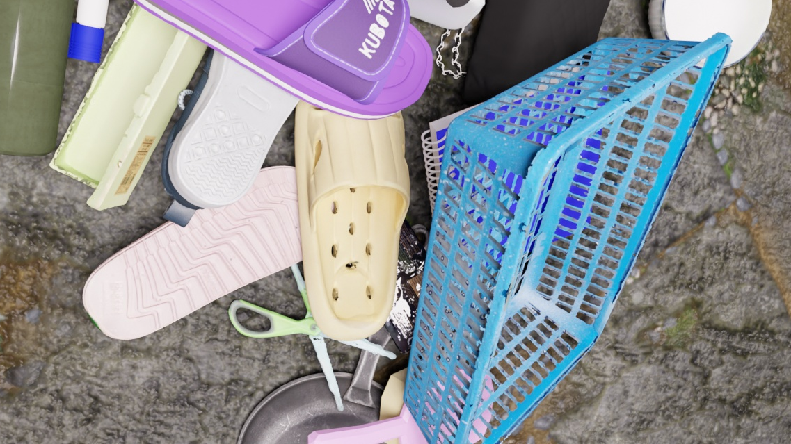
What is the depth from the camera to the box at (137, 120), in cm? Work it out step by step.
Opposite edges: (177, 29), (87, 204)
Physical size across the line of sight: about 16.9 cm
Apparent size = sqrt((177 - 87)^2 + (204 - 29)^2) = 197 px
Focal length: about 640 px
Distance = focal length * physical size / apparent size = 640 * 16.9 / 197 = 54.9 cm
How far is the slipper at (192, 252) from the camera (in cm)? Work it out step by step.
Opposite edges: (89, 317), (297, 203)
Physical size across the line of sight: about 21.9 cm
Apparent size = sqrt((297 - 89)^2 + (317 - 203)^2) = 237 px
Distance = focal length * physical size / apparent size = 640 * 21.9 / 237 = 59.1 cm
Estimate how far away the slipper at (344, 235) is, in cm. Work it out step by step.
Opposite edges: (346, 116), (363, 337)
Physical size across the line of sight: about 20.0 cm
Apparent size = sqrt((363 - 346)^2 + (337 - 116)^2) = 222 px
Distance = focal length * physical size / apparent size = 640 * 20.0 / 222 = 57.7 cm
